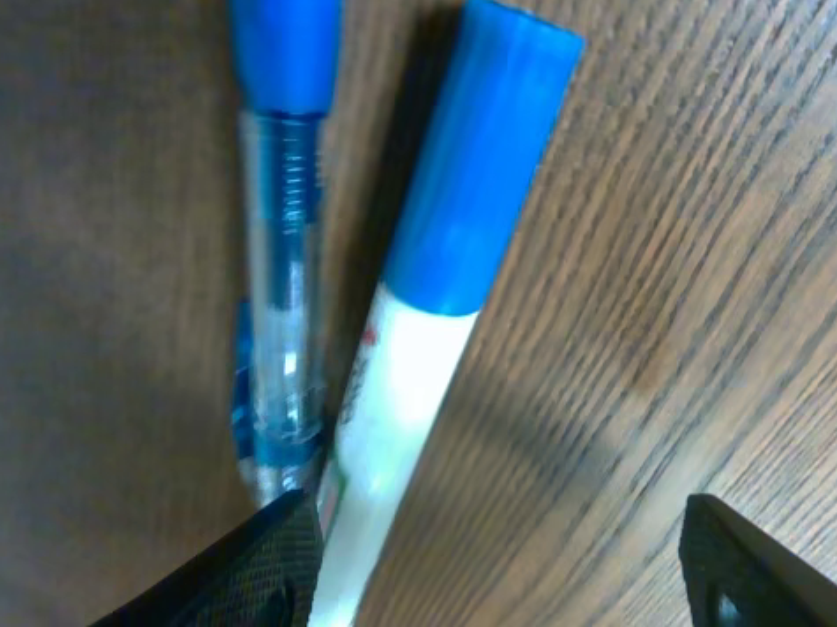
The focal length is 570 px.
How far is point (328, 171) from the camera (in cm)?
8.4
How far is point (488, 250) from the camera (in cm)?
7.5
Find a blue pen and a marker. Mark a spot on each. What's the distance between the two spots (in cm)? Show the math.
Blue pen: at (286, 22), depth ~ 6.4 cm
Marker: at (517, 53), depth ~ 6.4 cm
Offset across the image ~ 2.6 cm
Depth offset = 6.4 - 6.4 = 0.0 cm
Straight-line distance = sqrt(offset across the image**2 + depth offset**2) = sqrt(2.6**2 + 0.0**2) = 2.6 cm
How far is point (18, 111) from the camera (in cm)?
8.1
